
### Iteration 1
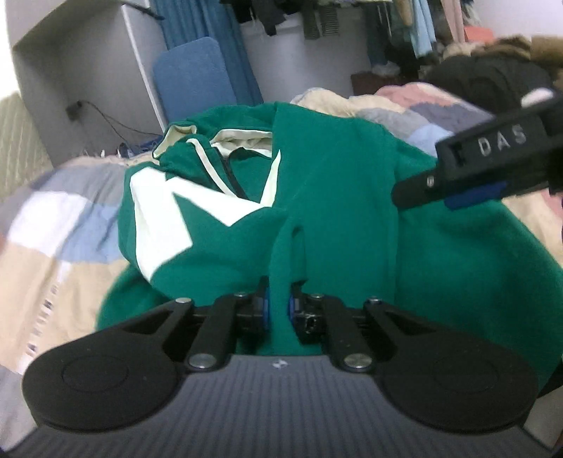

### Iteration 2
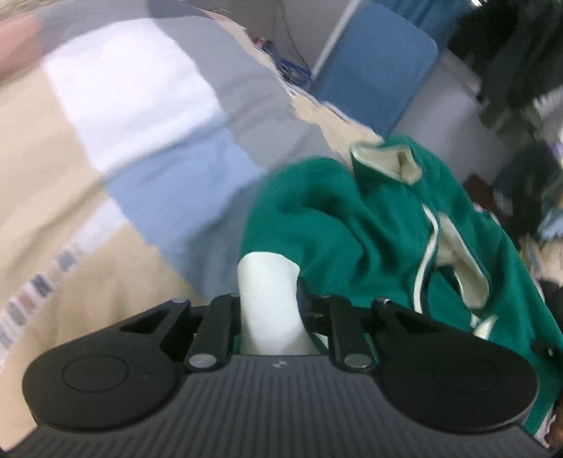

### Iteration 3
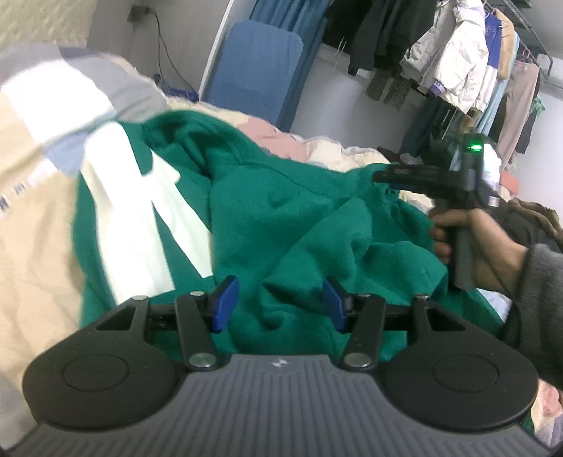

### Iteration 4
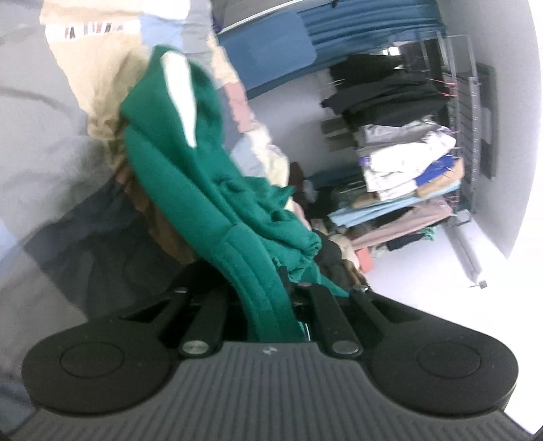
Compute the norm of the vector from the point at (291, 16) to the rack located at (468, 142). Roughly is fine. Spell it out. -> Seventy-eight inches.
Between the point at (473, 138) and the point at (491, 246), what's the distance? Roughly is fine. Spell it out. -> Fifty-one inches.
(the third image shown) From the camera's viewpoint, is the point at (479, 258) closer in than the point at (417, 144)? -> Yes.
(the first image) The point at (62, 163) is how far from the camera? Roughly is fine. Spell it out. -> Thirty-seven inches.
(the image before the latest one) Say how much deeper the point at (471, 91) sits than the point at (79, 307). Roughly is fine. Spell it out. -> Thirty-six inches.
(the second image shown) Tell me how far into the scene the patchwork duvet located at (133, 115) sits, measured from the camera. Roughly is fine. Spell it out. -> Eight inches.
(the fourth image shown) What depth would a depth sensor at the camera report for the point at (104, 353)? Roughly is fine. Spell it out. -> Two inches.
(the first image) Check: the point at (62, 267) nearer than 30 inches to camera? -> Yes.
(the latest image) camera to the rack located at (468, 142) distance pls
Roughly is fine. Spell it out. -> Seventy-four inches.
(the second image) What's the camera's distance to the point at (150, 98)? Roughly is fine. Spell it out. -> Eight inches.
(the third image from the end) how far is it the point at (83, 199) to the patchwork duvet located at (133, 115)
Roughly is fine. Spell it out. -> Three inches.
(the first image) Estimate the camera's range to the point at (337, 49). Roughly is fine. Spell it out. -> Eighty inches.
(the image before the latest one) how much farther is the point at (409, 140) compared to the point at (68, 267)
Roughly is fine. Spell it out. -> Eighty-three inches.
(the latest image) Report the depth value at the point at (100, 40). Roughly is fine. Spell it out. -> Ten inches.
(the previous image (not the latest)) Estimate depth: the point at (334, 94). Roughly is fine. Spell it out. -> Eighty-seven inches.
